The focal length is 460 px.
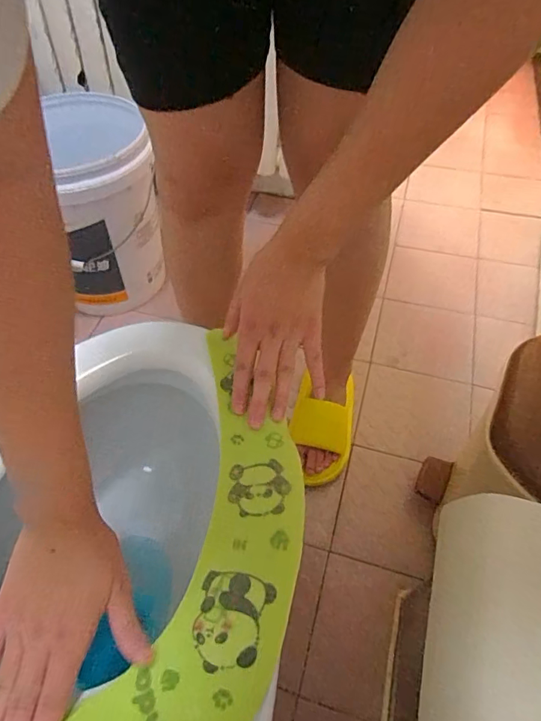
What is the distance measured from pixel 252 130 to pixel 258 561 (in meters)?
0.49

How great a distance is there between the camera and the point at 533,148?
58.54 inches

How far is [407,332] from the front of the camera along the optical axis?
1.07 meters

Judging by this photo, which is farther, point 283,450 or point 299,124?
point 299,124

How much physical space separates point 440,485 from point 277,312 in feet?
1.66

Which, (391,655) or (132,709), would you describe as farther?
(391,655)

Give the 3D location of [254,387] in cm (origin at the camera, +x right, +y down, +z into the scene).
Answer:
(-1.6, 2.6, 42.8)

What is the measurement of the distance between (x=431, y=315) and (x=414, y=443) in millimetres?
376

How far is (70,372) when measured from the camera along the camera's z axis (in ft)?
1.01

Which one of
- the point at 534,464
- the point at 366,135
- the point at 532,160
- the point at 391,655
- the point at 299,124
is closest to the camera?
the point at 366,135

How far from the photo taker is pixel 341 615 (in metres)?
0.71

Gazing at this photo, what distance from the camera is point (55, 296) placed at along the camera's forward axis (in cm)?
28.6

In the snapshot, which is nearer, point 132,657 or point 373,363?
point 132,657

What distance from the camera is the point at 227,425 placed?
427 mm

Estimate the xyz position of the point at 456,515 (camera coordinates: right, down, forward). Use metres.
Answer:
(0.181, 0.152, 0.455)

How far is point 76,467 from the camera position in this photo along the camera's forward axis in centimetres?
31.8

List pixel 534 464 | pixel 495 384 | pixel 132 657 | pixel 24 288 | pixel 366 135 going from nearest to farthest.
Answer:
pixel 24 288 < pixel 132 657 < pixel 366 135 < pixel 534 464 < pixel 495 384

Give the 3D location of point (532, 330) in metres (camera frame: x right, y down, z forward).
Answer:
(0.574, -0.062, 1.058)

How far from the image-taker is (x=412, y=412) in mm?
913

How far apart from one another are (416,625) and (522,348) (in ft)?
1.36

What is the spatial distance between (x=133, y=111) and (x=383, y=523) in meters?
0.85

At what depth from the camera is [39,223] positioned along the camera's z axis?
260 mm

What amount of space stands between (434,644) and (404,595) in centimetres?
33.7
